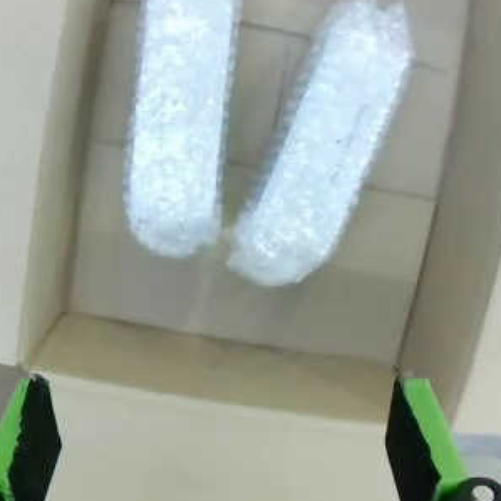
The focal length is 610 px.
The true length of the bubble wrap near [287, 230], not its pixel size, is 168 mm.
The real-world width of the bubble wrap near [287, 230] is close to 55 mm.
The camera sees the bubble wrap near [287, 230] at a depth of 326 mm.
